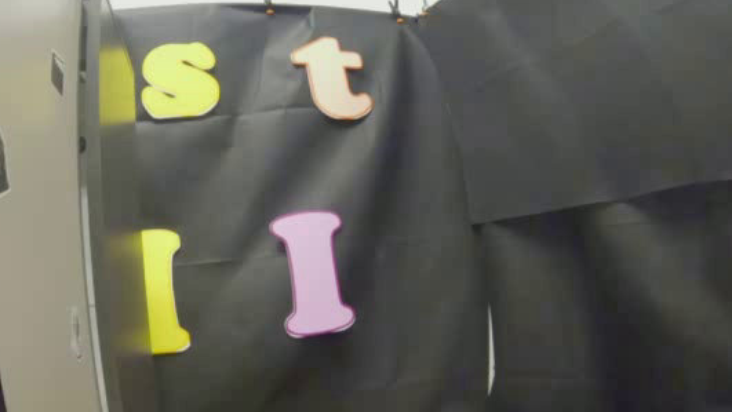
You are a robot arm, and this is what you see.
Q: What depth does the camera see the point at (161, 13) at?
[A] 93.5 cm
[B] 135.5 cm
A: [A] 93.5 cm
Q: What depth does the camera see the point at (201, 81) at?
[A] 341.0 cm
[B] 176.2 cm
[C] 47.1 cm
[D] 91.1 cm
A: [D] 91.1 cm
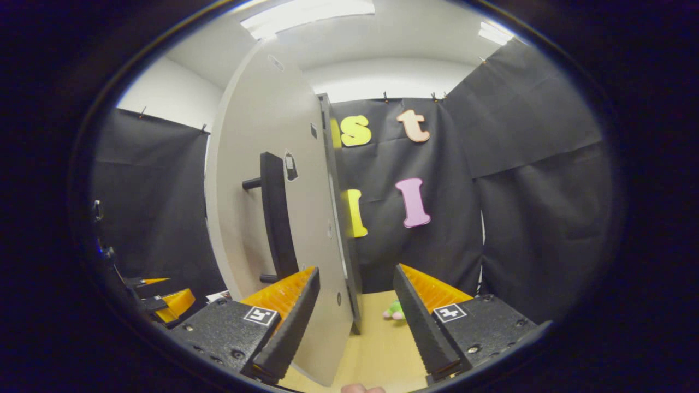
Q: What depth does the camera see the point at (318, 72) at?
[A] 106.7 cm
[B] 60.5 cm
A: [A] 106.7 cm
Q: What depth does the camera see the small green plush toy @ (395, 311) at?
[A] 30.1 cm
[B] 47.4 cm
A: [B] 47.4 cm
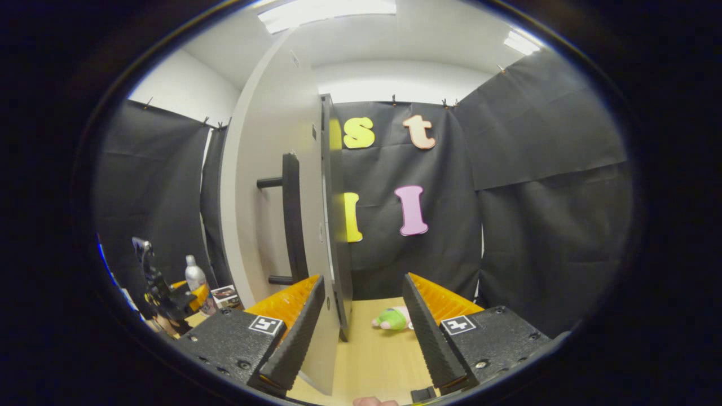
Q: What depth does the camera see the green-and-pink plush toy @ (393, 319) at?
[A] 46.5 cm
[B] 31.4 cm
A: [A] 46.5 cm
Q: What depth does the camera see the point at (348, 161) at?
[A] 43.8 cm
[B] 92.6 cm
A: [B] 92.6 cm
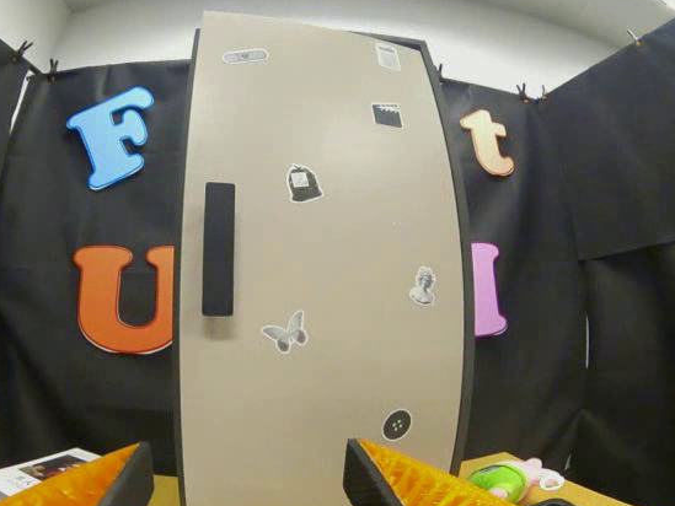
Q: What depth does the camera see the point at (489, 246) at?
[A] 105.7 cm
[B] 50.7 cm
A: [A] 105.7 cm
Q: What depth does the camera see the point at (44, 41) at?
[A] 109.5 cm
[B] 223.4 cm
[C] 455.8 cm
[D] 929.8 cm
A: [A] 109.5 cm
